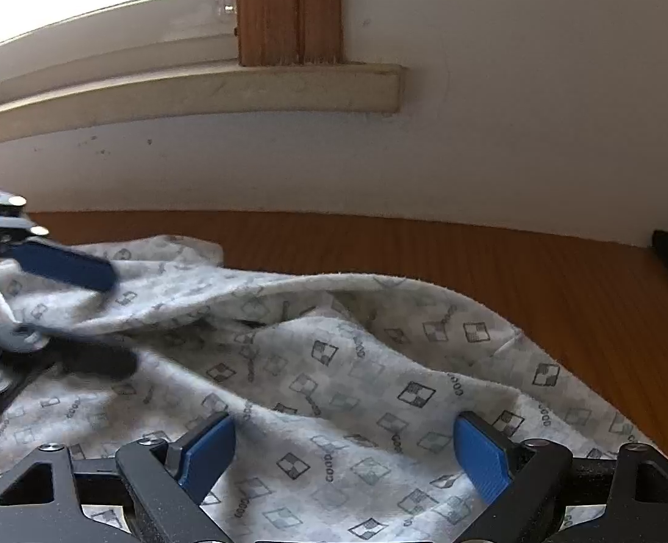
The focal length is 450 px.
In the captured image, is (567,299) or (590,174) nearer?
(567,299)

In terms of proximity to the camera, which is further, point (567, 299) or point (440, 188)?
point (440, 188)

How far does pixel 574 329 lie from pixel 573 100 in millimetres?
163

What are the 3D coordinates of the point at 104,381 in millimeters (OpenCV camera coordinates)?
(-83, 38, 147)

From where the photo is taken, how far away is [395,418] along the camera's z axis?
0.140m

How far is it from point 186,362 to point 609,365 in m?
0.199

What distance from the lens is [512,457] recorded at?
8.7cm

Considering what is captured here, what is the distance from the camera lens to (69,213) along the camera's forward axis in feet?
1.207

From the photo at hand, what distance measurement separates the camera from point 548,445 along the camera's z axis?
8.3 cm

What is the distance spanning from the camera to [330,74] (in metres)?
0.261

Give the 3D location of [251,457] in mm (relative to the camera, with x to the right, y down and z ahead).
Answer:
(-25, 54, 126)

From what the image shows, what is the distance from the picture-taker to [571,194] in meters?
0.305

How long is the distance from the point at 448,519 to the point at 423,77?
26.6 centimetres

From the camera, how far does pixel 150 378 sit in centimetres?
14.8

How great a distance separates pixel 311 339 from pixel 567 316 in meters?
0.153

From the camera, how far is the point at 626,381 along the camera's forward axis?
0.186 metres

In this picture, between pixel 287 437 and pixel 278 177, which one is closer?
pixel 287 437

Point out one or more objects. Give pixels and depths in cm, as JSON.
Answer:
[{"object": "orange-brown wooden desk", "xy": [640, 318], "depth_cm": 23.0}, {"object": "crumpled pale grey patterned garment", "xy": [335, 355], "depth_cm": 16.3}]
